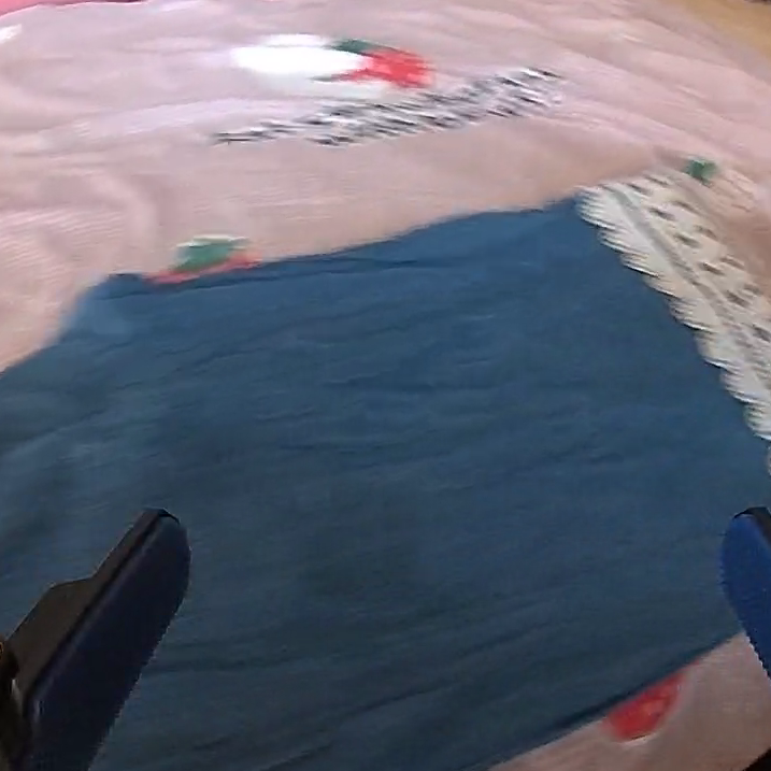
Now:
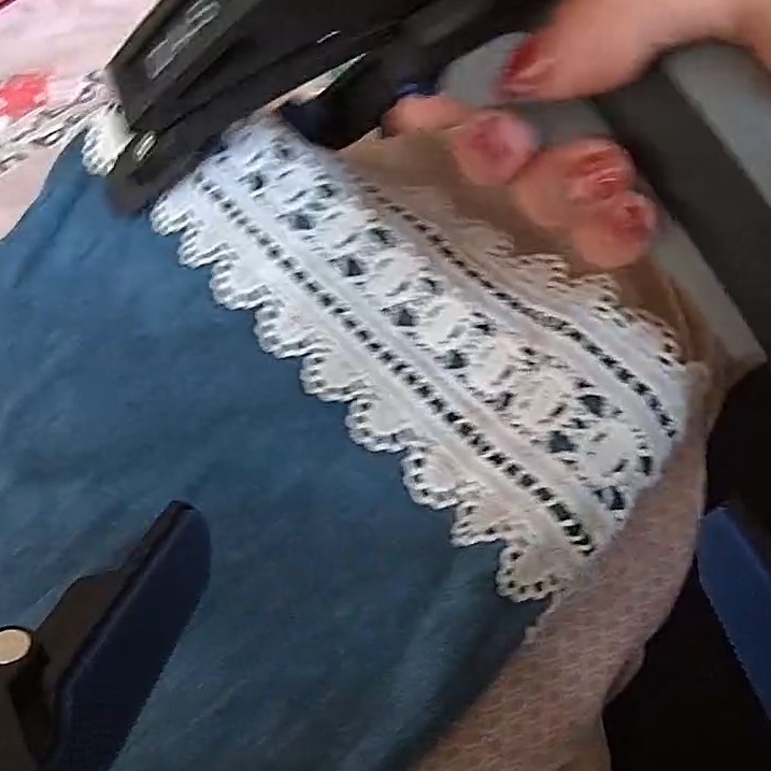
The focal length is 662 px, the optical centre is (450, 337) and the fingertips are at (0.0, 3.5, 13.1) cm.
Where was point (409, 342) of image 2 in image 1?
out of view
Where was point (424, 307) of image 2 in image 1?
out of view
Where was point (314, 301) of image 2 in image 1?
[732, 341]
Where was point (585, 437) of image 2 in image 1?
out of view
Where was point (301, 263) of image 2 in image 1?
[732, 321]
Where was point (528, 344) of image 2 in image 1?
out of view
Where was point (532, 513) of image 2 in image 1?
out of view
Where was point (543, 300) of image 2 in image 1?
out of view
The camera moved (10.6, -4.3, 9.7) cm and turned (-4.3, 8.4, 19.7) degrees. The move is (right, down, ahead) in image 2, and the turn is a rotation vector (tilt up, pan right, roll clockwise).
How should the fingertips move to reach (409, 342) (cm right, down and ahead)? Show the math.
Same point in image 1: out of view, so can't triangulate
Estimated depth ~ 16.4 cm
Right of the camera = (x - centre x) * depth / focal length = (409 - 450) * 16.4 / 662 = -1.0 cm
Down from the camera = (y - centre y) * depth / focal length = (342 - 337) * 16.4 / 662 = 0.1 cm
From the fingertips = (right, down, depth) - fingertips = (-1.0, 0.1, 16.4) - (0.0, 3.5, 13.1) = (-1.0, -3.4, 3.3) cm
Would the fingertips close on that exact spot? no
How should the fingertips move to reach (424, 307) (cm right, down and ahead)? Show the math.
Same point in image 1: out of view, so can't triangulate
Estimated depth ~ 16.7 cm
Right of the camera = (x - centre x) * depth / focal length = (424 - 450) * 16.7 / 662 = -0.7 cm
Down from the camera = (y - centre y) * depth / focal length = (307 - 337) * 16.7 / 662 = -0.8 cm
From the fingertips = (right, down, depth) - fingertips = (-0.7, -0.8, 16.7) - (0.0, 3.5, 13.1) = (-0.7, -4.3, 3.6) cm
Would the fingertips close on that exact spot? no
